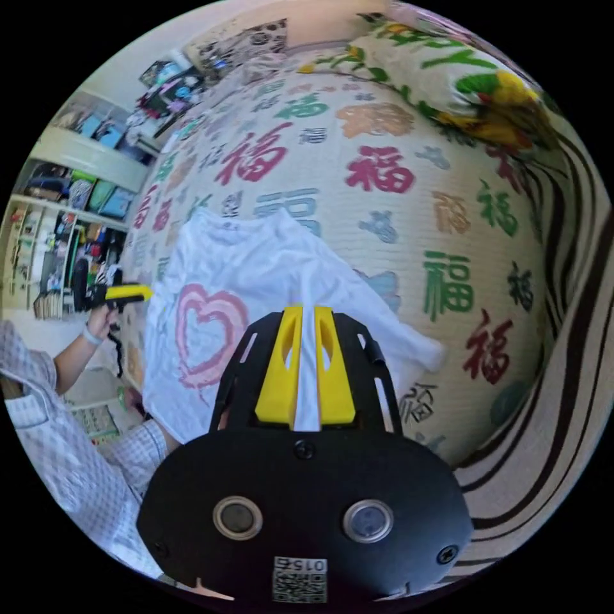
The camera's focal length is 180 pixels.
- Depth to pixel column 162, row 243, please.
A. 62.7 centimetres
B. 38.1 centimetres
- B.
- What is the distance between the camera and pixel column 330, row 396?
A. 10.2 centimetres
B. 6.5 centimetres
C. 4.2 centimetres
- B.
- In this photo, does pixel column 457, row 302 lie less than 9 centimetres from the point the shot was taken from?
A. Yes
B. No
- B.
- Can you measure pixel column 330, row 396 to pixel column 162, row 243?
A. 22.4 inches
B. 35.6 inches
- A.
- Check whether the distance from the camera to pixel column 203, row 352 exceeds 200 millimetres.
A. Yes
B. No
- A.
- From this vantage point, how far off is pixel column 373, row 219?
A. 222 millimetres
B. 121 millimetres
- A.
